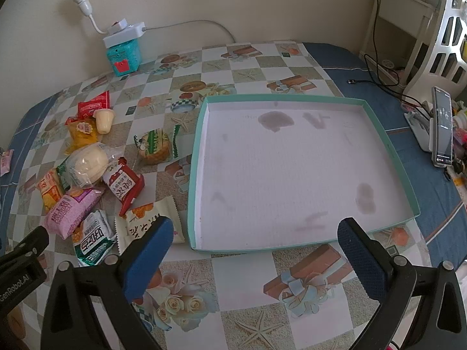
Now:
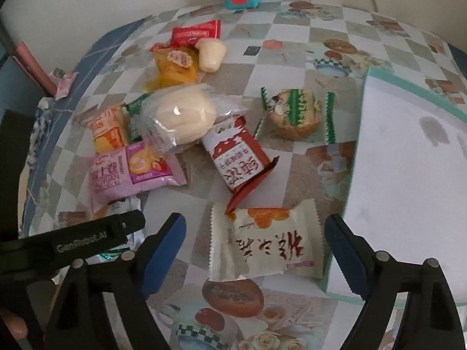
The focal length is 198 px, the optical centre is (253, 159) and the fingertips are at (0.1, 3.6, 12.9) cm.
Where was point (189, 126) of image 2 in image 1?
[93, 170]
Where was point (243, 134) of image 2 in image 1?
[123, 167]
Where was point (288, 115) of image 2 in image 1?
[148, 148]
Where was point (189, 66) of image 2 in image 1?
[90, 132]
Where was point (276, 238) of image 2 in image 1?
[149, 221]
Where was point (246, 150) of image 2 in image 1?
[125, 176]
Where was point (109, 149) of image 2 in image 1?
[53, 202]
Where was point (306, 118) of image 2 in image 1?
[158, 147]
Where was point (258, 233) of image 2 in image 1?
[139, 222]
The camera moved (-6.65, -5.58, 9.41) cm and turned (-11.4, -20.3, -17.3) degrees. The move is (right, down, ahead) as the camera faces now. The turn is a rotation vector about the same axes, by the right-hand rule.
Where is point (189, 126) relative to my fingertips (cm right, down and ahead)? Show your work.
Same point in image 1: (93, 170)
Lens distortion: too large to triangulate
Depth ~ 15.4 cm
Right of the camera ~ -5.2 cm
Down from the camera ~ -2.7 cm
Offset = (right, down, depth) - fingertips = (-5.2, -2.7, 15.4) - (0.1, 3.6, 12.9) = (-5.3, -6.3, 2.5) cm
Is that point where the fingertips would close? no
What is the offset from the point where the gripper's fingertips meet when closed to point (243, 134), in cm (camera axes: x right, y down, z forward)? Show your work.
Same point in image 1: (123, 167)
Lens distortion: too large to triangulate
Depth ~ 16.5 cm
Right of the camera = (x - centre x) * depth / focal length = (243 - 253) * 16.5 / 198 = -0.8 cm
Down from the camera = (y - centre y) * depth / focal length = (134 - 159) * 16.5 / 198 = -2.1 cm
Offset = (right, down, depth) - fingertips = (-0.8, -2.1, 16.5) - (0.1, 3.6, 12.9) = (-0.9, -5.7, 3.6) cm
Is that point where the fingertips would close? no
